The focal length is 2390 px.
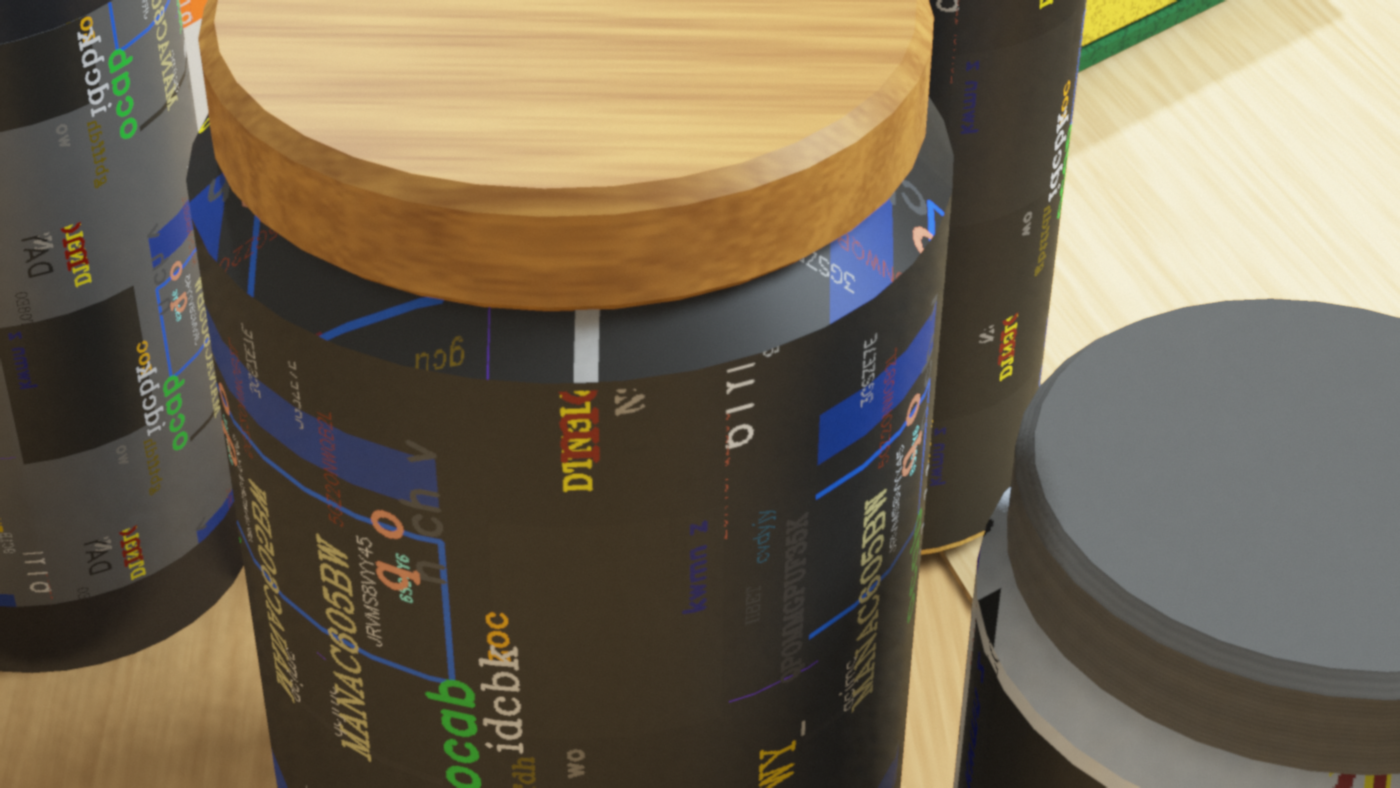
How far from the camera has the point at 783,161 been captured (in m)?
0.240

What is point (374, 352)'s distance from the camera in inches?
9.67

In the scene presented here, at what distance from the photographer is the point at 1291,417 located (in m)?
0.272

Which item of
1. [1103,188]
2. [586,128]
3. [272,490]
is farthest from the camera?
[1103,188]

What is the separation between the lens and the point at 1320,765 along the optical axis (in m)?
0.246

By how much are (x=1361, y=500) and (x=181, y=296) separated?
18.8 centimetres

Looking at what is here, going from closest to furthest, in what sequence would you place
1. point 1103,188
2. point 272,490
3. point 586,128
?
point 586,128, point 272,490, point 1103,188

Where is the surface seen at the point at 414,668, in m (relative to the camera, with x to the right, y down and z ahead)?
(-0.033, 0.031, 0.272)

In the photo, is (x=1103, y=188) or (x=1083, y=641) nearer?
(x=1083, y=641)

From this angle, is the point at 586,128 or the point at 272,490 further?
the point at 272,490

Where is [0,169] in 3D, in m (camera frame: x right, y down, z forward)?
(-0.098, -0.031, 0.333)

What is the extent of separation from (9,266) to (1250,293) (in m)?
0.246

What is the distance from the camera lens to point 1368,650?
0.242 meters

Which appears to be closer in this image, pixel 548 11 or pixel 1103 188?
pixel 548 11

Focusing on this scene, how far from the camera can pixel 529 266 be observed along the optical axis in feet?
0.780

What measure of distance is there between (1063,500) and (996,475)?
144 mm

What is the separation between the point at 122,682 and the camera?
0.389 meters

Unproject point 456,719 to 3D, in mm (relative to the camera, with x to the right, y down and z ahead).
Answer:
(-28, 38, 275)

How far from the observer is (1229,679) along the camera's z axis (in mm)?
243

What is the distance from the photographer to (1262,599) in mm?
248

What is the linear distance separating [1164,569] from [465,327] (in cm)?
7.8

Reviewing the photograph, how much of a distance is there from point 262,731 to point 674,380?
16.2cm
